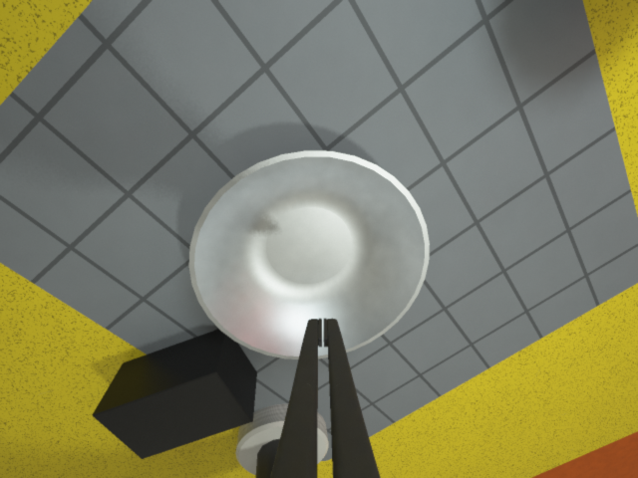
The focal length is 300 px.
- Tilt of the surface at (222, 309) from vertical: 30 deg
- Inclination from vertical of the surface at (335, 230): 90 deg
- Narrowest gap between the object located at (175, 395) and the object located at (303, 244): 2.3 cm
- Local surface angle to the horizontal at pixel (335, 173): 49 deg
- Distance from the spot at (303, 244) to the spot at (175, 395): 13.6 cm
